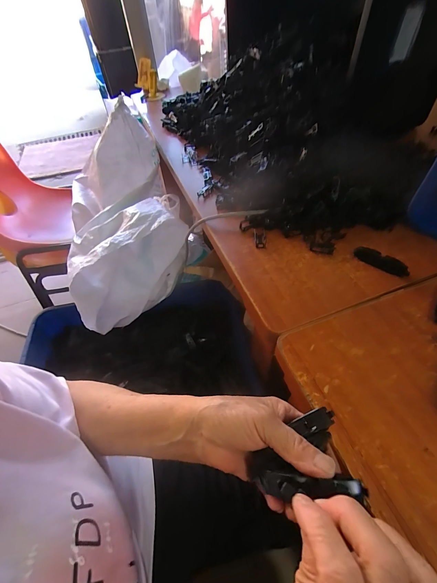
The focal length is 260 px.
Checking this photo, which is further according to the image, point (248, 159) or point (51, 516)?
point (248, 159)

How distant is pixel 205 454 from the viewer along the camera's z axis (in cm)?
24.0

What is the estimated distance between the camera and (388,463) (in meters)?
0.255

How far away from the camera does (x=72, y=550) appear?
184 mm

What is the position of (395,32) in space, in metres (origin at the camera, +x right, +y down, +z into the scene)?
(0.380, -0.557, 0.566)

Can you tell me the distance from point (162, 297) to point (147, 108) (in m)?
0.873

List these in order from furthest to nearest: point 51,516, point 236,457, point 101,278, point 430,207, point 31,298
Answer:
point 31,298 > point 101,278 > point 430,207 > point 236,457 > point 51,516

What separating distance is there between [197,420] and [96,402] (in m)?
0.128

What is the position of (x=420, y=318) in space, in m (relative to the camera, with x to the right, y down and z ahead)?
(0.273, 0.036, 0.355)

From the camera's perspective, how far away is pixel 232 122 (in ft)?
2.203

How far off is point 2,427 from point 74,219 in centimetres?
76.5

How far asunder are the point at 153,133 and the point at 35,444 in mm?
893

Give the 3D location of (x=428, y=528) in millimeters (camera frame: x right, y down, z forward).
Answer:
(181, 204, 226)

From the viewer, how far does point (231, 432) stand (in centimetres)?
22.9

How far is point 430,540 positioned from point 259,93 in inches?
33.71

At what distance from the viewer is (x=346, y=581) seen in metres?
0.132

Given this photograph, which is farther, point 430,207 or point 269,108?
point 269,108

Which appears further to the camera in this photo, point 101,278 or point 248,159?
point 101,278

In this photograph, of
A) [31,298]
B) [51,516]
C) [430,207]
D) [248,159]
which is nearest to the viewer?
[51,516]

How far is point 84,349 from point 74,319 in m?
0.099

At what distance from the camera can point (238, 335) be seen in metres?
0.818

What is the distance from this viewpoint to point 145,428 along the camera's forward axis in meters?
0.268

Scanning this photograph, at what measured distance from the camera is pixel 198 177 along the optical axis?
25.70 inches
